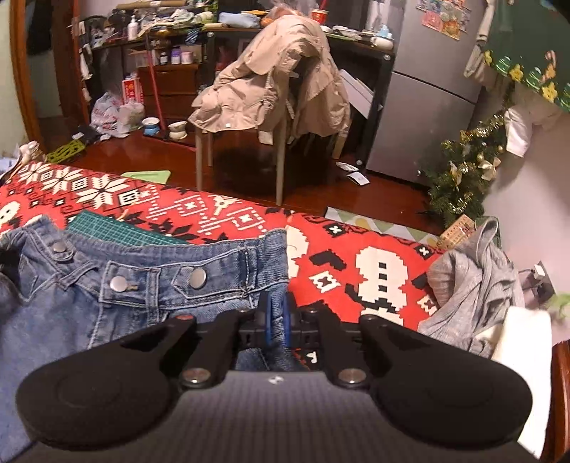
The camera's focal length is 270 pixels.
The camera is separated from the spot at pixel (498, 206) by 88.0cm.
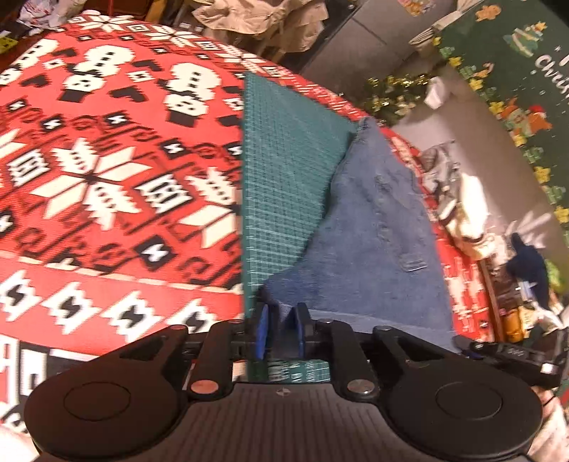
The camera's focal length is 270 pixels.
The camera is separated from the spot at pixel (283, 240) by 23.9cm.
